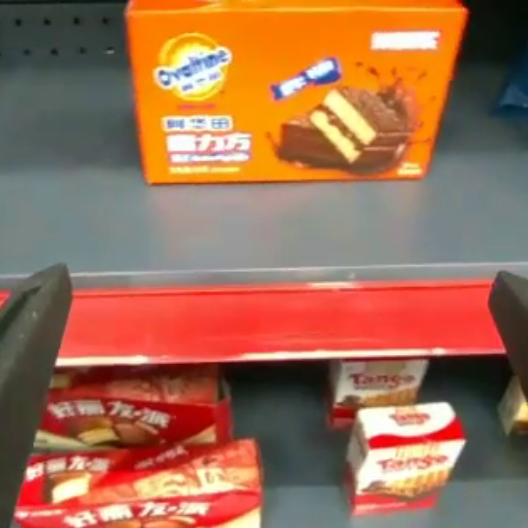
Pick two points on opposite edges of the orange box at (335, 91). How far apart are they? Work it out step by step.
True span ≈ 17.5 cm
Opposite edges: (136, 91), (446, 91)
Span in the image = 446 - 136 = 310 px
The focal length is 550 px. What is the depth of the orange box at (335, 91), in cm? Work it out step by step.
Distance = focal length × true span / span in the image = 550 × 17.5 / 310 = 31.0 cm
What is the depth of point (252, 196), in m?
0.338
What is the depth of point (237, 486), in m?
0.528
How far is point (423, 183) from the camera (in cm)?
34.5
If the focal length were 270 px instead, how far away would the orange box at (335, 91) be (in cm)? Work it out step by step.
Distance = focal length × true span / span in the image = 270 × 17.5 / 310 = 15.2 cm
